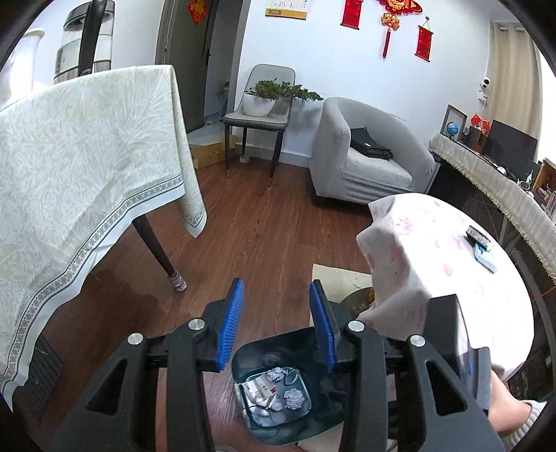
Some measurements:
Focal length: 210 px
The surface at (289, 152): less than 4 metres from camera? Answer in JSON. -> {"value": true}
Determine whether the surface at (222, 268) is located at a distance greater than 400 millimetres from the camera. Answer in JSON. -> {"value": true}
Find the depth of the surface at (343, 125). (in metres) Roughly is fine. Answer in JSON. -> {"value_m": 0.93}
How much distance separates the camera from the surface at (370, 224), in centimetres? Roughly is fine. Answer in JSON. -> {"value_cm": 125}
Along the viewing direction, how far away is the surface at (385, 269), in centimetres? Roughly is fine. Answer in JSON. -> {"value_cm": 33}
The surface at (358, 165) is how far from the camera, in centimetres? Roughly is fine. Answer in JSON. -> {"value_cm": 105}
